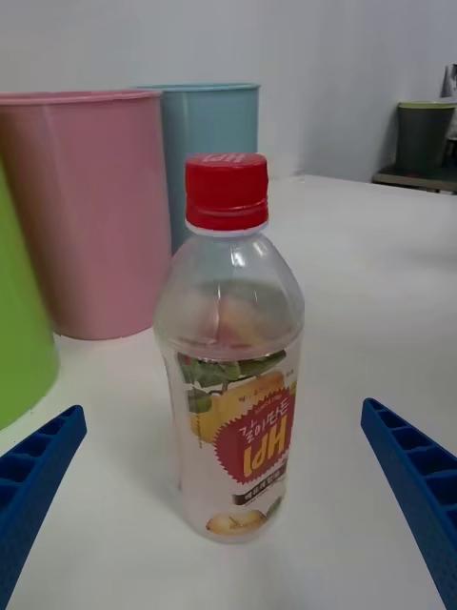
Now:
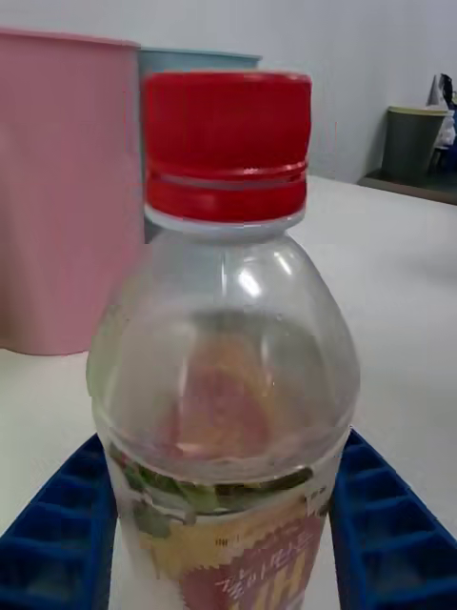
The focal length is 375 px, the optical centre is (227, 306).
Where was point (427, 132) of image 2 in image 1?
[438, 125]
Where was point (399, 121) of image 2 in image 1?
[409, 116]
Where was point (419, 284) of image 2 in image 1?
[415, 269]
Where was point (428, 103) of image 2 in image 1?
[442, 94]
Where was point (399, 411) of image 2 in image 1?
[386, 370]
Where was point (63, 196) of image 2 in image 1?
[112, 213]
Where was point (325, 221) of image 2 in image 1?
[332, 218]
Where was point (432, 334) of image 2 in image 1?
[422, 310]
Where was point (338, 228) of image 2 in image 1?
[345, 224]
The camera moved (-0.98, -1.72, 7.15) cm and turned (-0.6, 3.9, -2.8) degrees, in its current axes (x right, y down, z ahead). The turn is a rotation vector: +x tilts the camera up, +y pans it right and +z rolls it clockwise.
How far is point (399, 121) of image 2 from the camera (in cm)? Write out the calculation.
Same point in image 1: (409, 116)
Lens distortion: small
Corrected for the turn = (409, 116) rotated by (0.6, -3.9, 2.8) degrees = (388, 125)
Parallax in x = 388 − 399 = -11 px
Pixels from centre = 388 − 227 = 161 px
Depth = (focal length × move right − pixels from centre × move ahead) / parallax = (375 × (-0.98) − 161 × 7.15) / (-11) = (-367.5 − 1151.15) / (-11) = -1518.65 / (-11) = 138.1 cm
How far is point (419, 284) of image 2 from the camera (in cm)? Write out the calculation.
Same point in image 1: (415, 269)
Lens distortion: small
Corrected for the turn = (415, 269) rotated by (0.6, -3.9, 2.8) degrees = (386, 275)
Parallax in x = 386 − 419 = -33 px
Pixels from centre = 386 − 227 = 159 px
Depth = (focal length × move right − pixels from centre × move ahead) / parallax = (375 × (-0.98) − 159 × 7.15) / (-33) = (-367.5 − 1136.85) / (-33) = -1504.35 / (-33) = 45.6 cm
